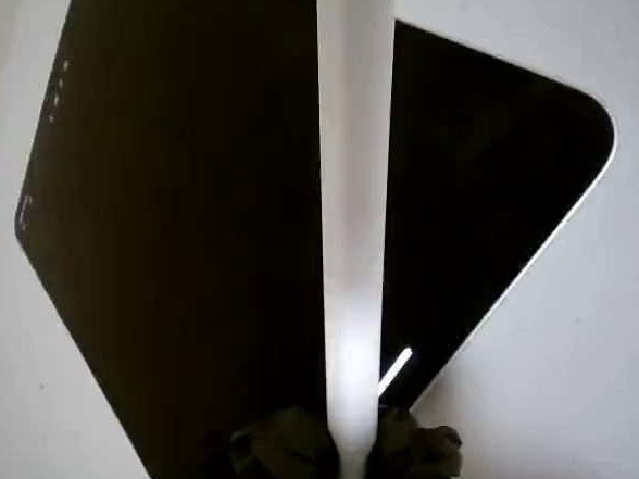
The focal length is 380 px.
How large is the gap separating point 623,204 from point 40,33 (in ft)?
1.169

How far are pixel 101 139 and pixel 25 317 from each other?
0.158 metres

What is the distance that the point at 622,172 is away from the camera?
10.6 centimetres

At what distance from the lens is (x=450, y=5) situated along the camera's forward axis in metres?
0.130

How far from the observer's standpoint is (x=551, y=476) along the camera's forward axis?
112mm

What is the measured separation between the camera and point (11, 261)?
281mm

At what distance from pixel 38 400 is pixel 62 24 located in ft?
0.873

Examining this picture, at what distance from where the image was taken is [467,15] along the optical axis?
0.127 metres

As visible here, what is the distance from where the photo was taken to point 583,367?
0.362 ft

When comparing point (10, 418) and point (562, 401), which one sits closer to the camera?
point (562, 401)

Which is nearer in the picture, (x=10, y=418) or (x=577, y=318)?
(x=577, y=318)

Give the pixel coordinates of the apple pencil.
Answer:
(355, 194)

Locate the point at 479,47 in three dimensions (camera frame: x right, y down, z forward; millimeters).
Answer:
(49, -58, 124)

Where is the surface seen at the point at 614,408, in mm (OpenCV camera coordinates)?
(80, 46, 106)

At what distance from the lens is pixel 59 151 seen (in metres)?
0.250

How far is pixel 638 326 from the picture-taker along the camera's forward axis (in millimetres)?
105

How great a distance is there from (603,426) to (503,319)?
3.7cm
